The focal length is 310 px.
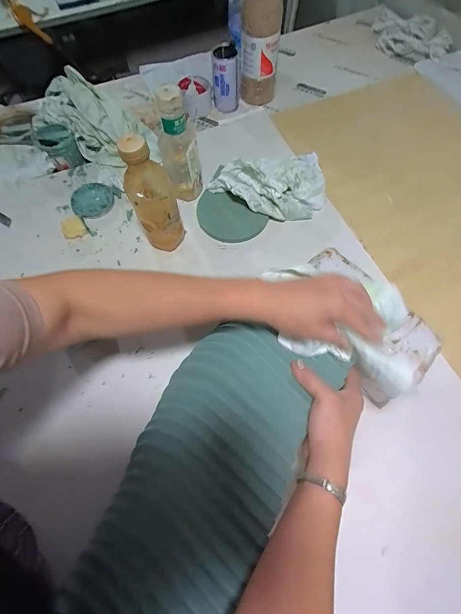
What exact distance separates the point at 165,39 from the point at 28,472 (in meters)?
1.76

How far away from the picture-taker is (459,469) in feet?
1.45

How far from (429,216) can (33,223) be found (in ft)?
2.60

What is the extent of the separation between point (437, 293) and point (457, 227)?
15.4 cm

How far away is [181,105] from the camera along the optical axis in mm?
476

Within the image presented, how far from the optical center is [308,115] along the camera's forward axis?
76.6 cm

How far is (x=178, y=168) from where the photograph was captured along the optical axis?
588mm

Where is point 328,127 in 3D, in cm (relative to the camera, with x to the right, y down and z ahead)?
(23.6, -43.4, 73.8)

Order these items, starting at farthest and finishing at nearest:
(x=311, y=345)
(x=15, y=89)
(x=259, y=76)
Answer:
(x=15, y=89)
(x=259, y=76)
(x=311, y=345)

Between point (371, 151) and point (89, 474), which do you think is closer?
point (89, 474)

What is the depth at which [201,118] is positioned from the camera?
2.535ft

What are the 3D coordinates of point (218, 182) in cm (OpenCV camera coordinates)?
(-2.5, -24.7, 61.0)

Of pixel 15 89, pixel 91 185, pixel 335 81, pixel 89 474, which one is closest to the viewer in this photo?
pixel 89 474

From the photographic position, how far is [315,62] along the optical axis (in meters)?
0.87

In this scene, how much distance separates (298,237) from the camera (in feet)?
2.04

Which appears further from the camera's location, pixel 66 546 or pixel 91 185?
pixel 91 185

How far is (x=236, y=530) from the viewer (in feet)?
1.00

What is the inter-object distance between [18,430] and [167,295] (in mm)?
342

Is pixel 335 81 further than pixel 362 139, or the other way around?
pixel 335 81

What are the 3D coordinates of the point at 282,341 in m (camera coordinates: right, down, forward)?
(0.064, 0.043, 0.382)

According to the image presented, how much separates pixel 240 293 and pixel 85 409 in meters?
0.32

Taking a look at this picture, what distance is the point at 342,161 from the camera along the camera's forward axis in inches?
27.61

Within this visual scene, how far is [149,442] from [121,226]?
0.42 m
